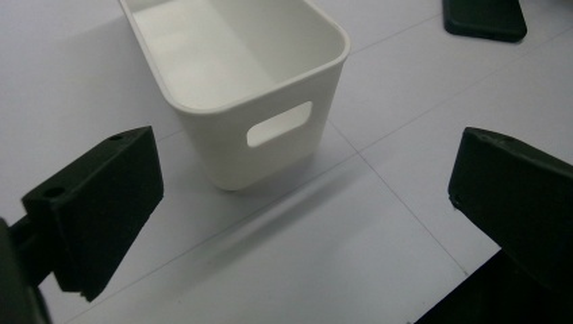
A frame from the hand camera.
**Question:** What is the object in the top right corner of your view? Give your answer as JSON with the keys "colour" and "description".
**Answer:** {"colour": "black", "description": "flat object with rounded corners, possibly a phone"}

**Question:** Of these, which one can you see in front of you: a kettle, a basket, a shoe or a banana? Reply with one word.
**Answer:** Basket

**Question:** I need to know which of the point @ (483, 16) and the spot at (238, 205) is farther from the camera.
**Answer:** The point @ (483, 16).

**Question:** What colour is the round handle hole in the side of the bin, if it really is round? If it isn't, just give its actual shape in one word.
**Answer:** Oblong

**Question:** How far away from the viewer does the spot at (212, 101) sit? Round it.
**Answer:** 25 cm.

